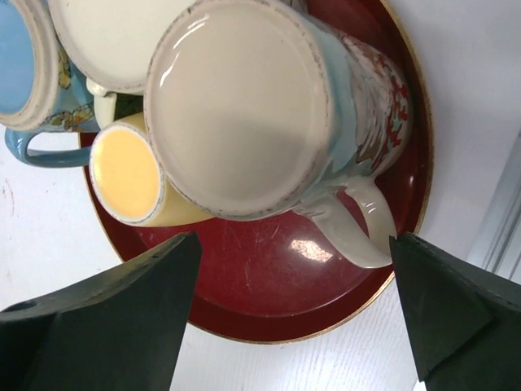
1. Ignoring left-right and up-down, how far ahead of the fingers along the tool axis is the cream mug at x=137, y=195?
4.2 centimetres
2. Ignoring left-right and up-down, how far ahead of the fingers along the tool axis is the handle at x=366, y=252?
1.1 centimetres
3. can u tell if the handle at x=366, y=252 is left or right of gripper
Right
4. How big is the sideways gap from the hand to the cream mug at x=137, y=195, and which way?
8.6 centimetres left
